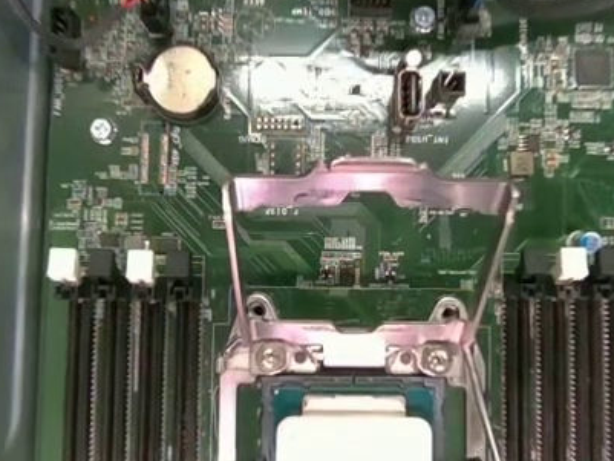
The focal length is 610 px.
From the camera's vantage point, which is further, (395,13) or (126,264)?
(395,13)

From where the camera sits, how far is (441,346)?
0.560 feet

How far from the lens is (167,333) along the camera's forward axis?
0.17 meters

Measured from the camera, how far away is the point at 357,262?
6.96 inches

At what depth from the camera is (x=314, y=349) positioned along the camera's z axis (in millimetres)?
169

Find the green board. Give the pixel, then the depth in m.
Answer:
(109, 190), 0.179 m

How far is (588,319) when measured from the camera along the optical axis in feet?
0.56

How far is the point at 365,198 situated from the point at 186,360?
0.228 feet

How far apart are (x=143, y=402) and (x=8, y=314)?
1.71 inches

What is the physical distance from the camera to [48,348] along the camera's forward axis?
6.82 inches

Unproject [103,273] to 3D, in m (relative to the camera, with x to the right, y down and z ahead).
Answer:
(-0.053, 0.011, 0.159)

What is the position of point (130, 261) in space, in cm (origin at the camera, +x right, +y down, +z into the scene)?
(-4.6, 0.8, 16.0)

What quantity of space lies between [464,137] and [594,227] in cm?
4.7

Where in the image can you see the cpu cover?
(371, 183)

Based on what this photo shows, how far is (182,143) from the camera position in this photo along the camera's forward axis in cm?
18.0

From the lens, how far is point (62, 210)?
0.18 m

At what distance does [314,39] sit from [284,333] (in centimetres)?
8.7
